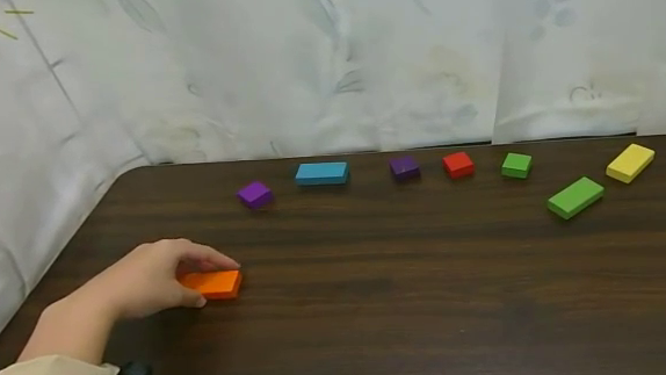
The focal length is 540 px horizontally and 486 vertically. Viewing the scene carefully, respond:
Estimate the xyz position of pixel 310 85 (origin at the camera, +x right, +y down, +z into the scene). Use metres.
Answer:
(-0.026, -0.137, 0.663)

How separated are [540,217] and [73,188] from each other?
21.39 inches

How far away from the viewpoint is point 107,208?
73.2 centimetres

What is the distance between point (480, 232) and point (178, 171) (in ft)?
1.40

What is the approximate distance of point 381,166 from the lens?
0.69 metres

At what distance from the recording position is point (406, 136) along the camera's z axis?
2.313ft

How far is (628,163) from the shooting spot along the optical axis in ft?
1.87

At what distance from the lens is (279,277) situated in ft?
1.90

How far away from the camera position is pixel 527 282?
498 millimetres

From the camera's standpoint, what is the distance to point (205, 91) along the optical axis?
0.69 m

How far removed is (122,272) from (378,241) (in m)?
0.24

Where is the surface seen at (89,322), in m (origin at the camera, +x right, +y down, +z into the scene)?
(-0.176, 0.111, 0.453)

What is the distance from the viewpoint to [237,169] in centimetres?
76.6

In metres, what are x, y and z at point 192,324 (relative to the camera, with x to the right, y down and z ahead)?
(-0.130, 0.147, 0.567)

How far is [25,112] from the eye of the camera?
0.62m
